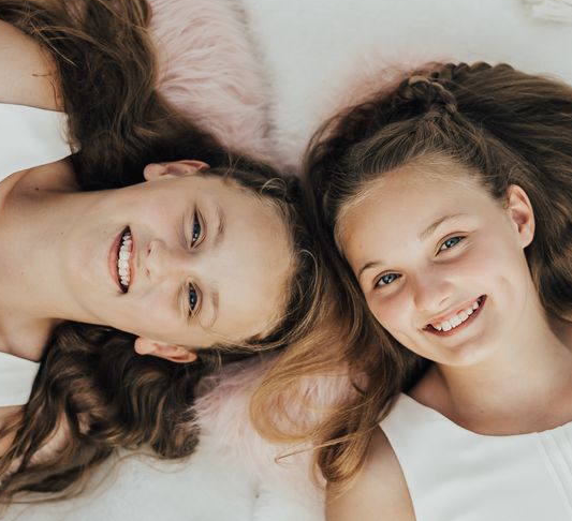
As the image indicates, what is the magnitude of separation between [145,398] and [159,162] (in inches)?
23.7

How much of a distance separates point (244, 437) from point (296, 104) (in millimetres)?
861

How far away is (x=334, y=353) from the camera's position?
2.12m

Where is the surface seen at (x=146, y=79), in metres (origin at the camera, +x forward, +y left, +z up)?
(2.12, 0.34, 0.44)

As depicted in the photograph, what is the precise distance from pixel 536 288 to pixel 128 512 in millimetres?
1163

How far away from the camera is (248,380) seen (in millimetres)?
2191

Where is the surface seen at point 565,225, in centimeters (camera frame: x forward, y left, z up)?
(209, -67, 8)

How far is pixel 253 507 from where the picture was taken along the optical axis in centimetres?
222

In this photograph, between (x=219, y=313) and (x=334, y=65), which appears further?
(x=334, y=65)

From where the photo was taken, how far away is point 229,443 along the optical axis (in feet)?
7.18

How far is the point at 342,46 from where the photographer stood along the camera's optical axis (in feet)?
7.43

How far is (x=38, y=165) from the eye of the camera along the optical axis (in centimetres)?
207

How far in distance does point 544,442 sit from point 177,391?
0.91 metres

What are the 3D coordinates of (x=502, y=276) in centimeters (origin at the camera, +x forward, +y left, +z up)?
(178, -44, -3)

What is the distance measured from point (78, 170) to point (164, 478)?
0.82 metres

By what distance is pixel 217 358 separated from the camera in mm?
2163

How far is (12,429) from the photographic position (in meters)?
2.13

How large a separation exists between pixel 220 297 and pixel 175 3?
0.79 m

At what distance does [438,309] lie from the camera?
1.76 m
